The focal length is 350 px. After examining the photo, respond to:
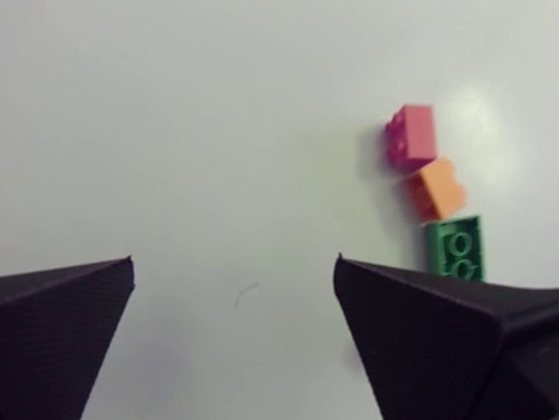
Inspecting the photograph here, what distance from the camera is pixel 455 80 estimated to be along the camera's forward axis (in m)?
0.215

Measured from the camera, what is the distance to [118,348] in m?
0.210

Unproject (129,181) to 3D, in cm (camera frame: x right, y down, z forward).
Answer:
(-10.0, -1.8, 21.8)

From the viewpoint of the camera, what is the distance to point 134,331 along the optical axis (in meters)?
0.211

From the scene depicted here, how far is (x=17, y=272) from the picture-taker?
216 millimetres

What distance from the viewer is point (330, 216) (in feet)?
0.699

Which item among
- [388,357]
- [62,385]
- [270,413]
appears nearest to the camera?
[62,385]

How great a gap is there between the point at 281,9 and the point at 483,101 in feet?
0.534

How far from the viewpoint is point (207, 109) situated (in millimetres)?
219

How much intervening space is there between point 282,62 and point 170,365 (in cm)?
21.7

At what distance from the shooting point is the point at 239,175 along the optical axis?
0.216 meters

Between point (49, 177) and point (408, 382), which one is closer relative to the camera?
point (408, 382)

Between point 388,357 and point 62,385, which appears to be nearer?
point 62,385

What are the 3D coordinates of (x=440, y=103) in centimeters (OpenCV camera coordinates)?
(11.3, -7.0, 21.5)

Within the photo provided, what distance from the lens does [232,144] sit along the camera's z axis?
21.7cm

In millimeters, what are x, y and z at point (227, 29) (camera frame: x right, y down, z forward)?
(-34, -128, 222)

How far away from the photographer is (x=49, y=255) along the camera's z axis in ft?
0.711

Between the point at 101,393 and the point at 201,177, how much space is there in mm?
178

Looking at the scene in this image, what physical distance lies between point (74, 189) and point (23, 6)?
0.713 feet

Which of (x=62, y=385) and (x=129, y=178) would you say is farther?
(x=129, y=178)

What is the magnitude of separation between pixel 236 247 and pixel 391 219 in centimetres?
9.8

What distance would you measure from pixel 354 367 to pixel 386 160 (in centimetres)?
13.3

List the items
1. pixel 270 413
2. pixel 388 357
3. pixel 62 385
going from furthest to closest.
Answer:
1. pixel 270 413
2. pixel 388 357
3. pixel 62 385
